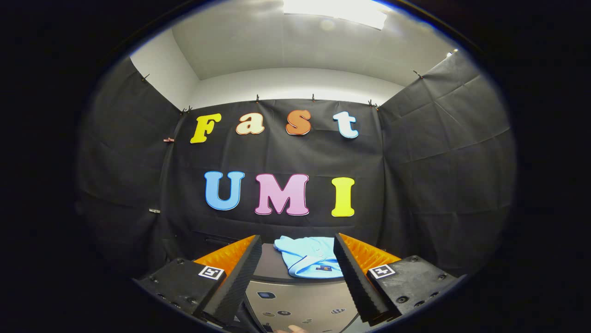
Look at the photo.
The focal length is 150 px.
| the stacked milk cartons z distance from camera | not found |
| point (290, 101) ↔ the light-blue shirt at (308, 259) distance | 129 cm |
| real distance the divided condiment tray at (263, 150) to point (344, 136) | not found |
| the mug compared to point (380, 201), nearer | not found |
